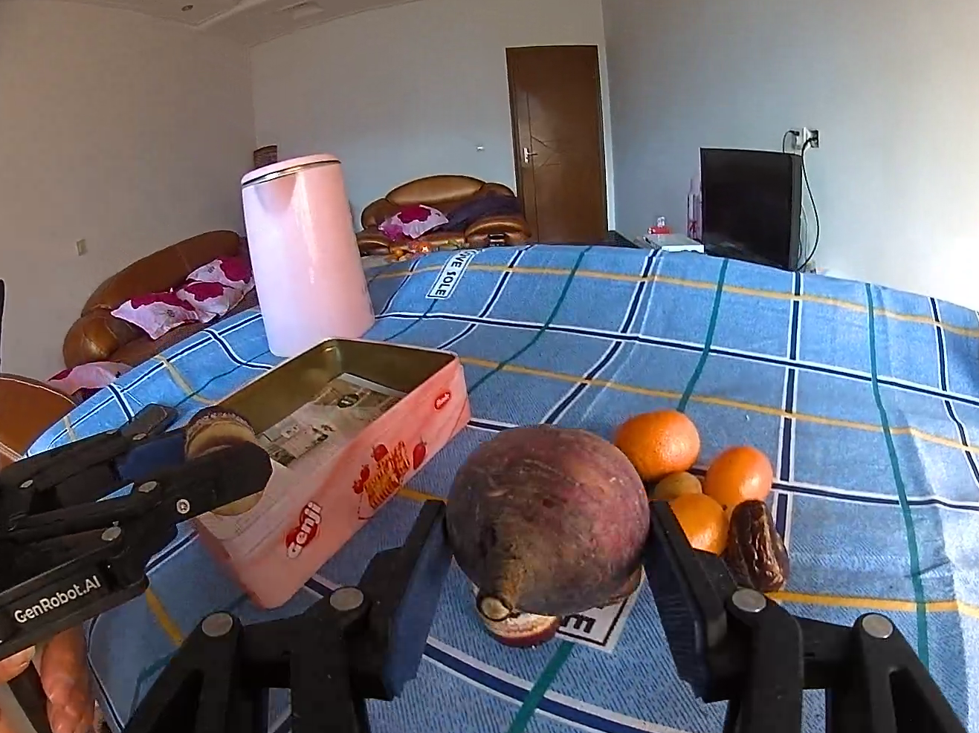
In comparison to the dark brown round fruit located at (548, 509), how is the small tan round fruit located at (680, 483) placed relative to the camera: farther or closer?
Farther
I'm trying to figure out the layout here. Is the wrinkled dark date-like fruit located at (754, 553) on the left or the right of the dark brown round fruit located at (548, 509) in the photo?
Right
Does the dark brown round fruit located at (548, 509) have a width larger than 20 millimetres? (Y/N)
Y
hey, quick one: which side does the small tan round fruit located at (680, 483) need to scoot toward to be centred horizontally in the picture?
Left
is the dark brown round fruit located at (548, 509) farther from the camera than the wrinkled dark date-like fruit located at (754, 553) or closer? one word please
Closer
